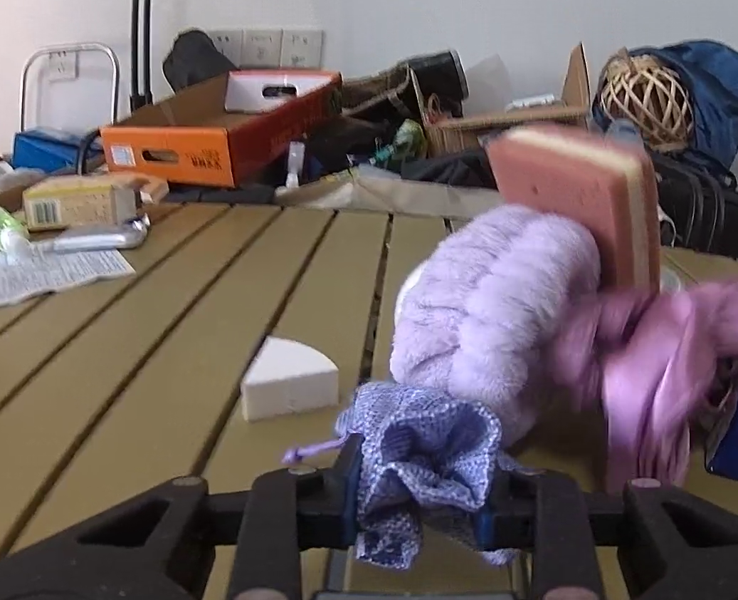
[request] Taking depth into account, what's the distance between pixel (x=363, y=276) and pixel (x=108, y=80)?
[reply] roughly 101.4 centimetres
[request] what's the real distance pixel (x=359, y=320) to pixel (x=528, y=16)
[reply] roughly 92.3 centimetres
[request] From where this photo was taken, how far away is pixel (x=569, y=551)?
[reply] roughly 6.8 centimetres
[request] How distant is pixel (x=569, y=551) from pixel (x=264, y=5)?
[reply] roughly 116.3 centimetres
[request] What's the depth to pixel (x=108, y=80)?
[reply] roughly 104.9 centimetres
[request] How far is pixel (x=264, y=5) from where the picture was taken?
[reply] roughly 99.0 centimetres
